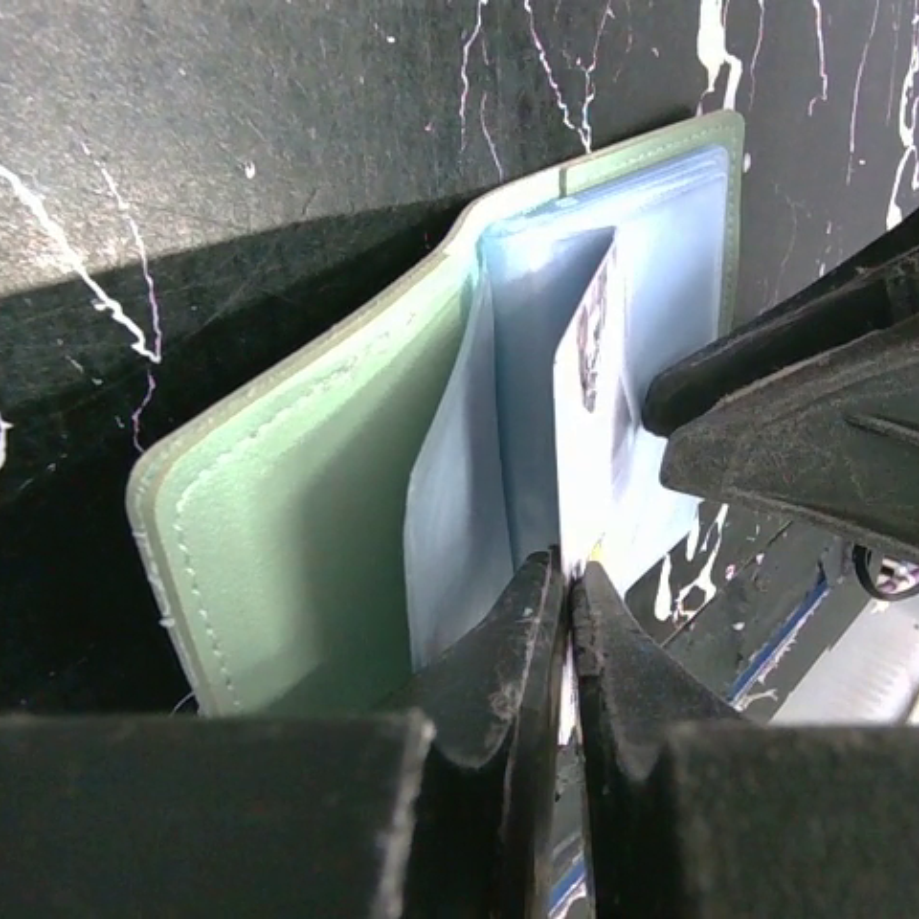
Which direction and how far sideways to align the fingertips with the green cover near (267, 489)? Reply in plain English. That's 1.5 in to the left.
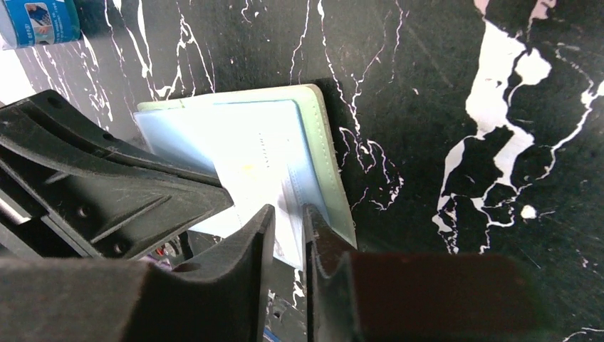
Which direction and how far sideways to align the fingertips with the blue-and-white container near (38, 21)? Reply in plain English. That's 7.2 in to the left.
